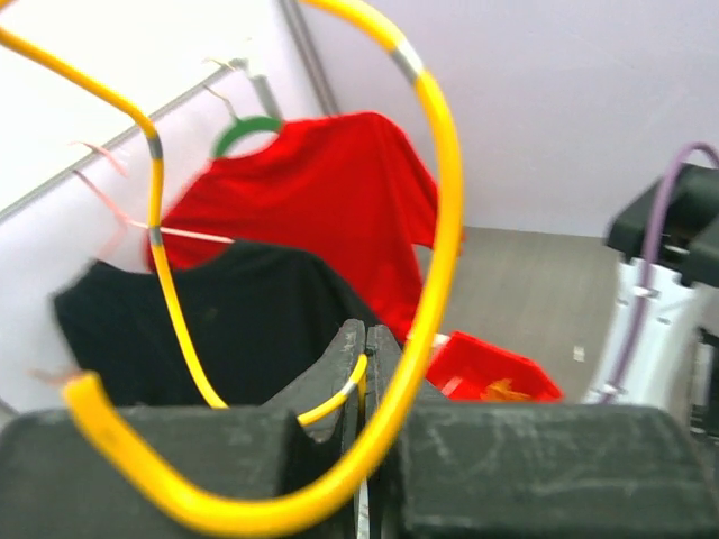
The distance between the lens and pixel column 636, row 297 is 385 mm.
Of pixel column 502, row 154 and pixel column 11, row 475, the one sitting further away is pixel column 502, row 154.
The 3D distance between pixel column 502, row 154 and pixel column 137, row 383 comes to 757 mm.
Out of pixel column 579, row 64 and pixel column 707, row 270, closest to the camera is pixel column 707, row 270.
